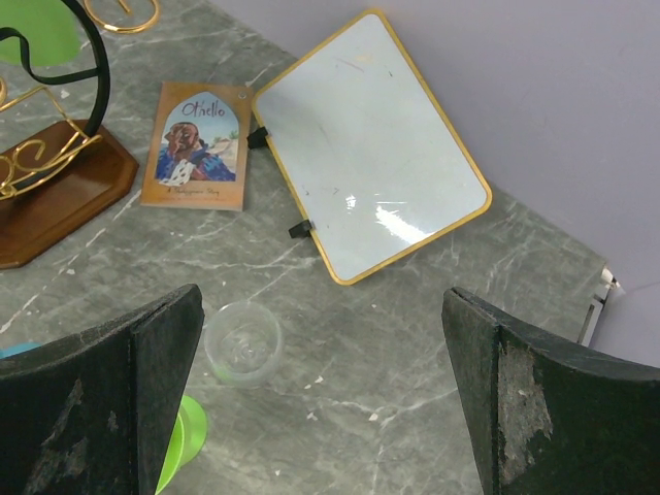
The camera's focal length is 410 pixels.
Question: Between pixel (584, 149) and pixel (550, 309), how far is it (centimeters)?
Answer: 22.2 cm.

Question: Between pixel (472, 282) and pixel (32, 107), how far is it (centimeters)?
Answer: 64.2 cm.

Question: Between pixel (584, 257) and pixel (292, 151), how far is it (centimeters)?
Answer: 46.0 cm.

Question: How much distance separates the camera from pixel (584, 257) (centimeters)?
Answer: 60.6 cm.

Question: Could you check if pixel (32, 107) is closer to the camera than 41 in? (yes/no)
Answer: Yes.

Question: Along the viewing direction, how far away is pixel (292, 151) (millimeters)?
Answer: 538 mm.

